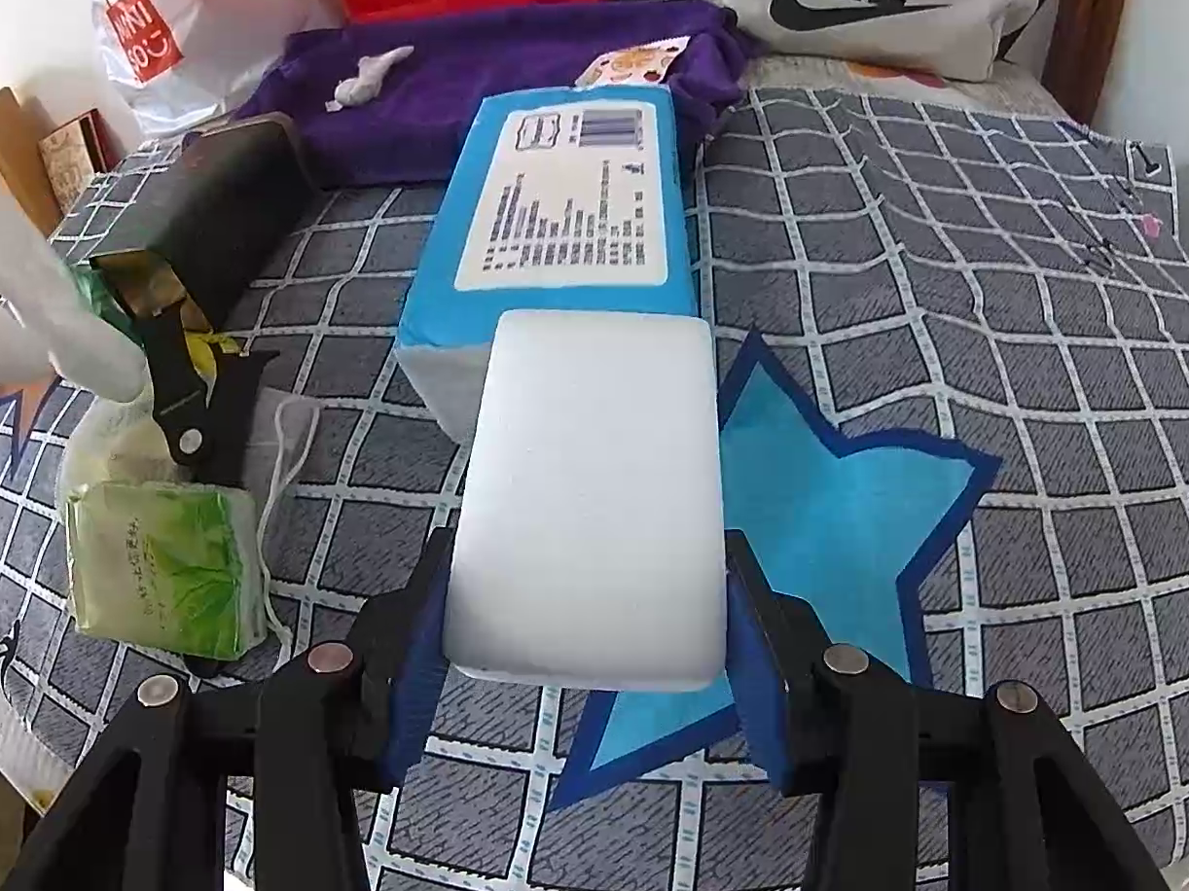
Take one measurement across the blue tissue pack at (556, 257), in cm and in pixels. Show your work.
Actual size ≈ 8.7 cm
Endpoints: (414, 277), (688, 239)
Apparent size = √((688 - 414)² + (277 - 239)²) = 277 px
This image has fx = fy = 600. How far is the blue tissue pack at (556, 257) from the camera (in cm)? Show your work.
Distance = focal length × actual size / apparent size = 600 × 8.7 / 277 = 18.8 cm
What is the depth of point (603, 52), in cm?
38.2
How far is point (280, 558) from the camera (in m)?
0.186
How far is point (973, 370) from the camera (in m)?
0.194
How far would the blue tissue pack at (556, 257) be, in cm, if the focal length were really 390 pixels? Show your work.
Distance = focal length × actual size / apparent size = 390 × 8.7 / 277 = 12.2 cm
